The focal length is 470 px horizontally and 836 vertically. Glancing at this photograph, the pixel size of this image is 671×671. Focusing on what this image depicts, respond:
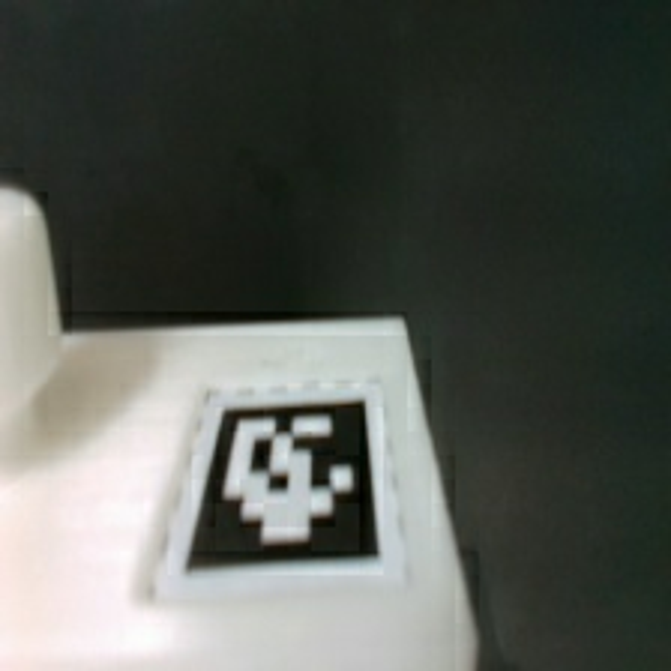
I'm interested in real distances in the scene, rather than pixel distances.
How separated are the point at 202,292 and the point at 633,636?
0.496 ft

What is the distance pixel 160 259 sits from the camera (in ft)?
0.395

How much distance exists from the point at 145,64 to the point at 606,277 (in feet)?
0.406

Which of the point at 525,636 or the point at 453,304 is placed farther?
the point at 525,636

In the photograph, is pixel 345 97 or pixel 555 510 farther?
pixel 555 510

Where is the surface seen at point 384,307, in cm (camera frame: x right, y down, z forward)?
(1.2, -0.4, 12.7)

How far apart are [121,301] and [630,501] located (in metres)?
0.151

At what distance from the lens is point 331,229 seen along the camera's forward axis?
0.122 meters

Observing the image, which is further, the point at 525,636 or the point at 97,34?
the point at 525,636

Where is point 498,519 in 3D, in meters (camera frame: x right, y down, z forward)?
(0.048, 0.032, 0.144)

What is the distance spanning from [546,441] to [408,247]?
0.179ft

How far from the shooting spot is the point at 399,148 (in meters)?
0.120

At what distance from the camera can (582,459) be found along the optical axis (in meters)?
0.142

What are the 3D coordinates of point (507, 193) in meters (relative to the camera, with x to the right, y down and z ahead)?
(0.044, -0.020, 0.124)

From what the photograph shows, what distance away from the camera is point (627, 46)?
0.119 meters

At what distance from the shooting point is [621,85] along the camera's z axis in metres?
0.121

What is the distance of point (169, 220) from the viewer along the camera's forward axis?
0.390 feet

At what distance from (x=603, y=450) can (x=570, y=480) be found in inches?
0.42

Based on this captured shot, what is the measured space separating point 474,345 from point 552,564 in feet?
0.168

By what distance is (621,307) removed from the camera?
0.133 m

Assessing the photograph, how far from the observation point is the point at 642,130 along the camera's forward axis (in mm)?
124
